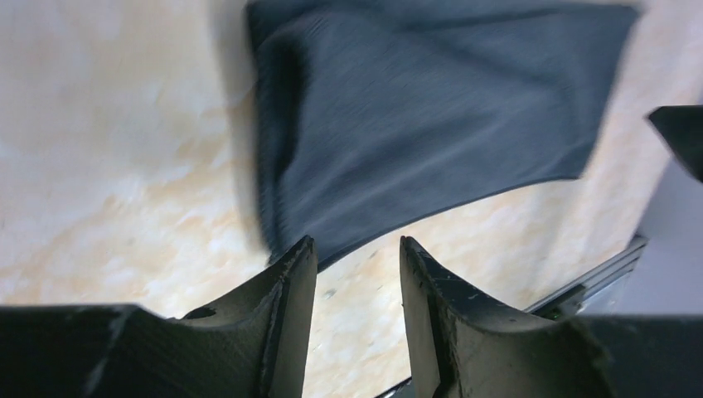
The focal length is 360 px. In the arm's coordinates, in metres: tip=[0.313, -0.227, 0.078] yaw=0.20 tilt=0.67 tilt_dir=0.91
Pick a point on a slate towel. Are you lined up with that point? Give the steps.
Slate towel: pixel (430, 99)
Going straight down, the gripper lands at: (295, 187)
Gap right in the picture ≈ 0.095 m
Gap up in the picture ≈ 0.040 m
Picture right, in the arm's axes = (cos(yaw), sin(yaw)) = (cos(0.20), sin(0.20)) = (0.980, 0.199)
Picture up, in the arm's axes = (-sin(yaw), cos(yaw)) = (-0.199, 0.980)
Move = gap right * picture right + gap up * picture up = 0.095 * (0.980, 0.199) + 0.040 * (-0.199, 0.980) = (0.085, 0.058) m
Goal = tip + move = (0.313, -0.227) + (0.085, 0.058) = (0.398, -0.169) m
Length of the move = sqrt(0.085^2 + 0.058^2) = 0.103 m
Lined up (within 0.02 m)? 0.103 >= 0.02, so no
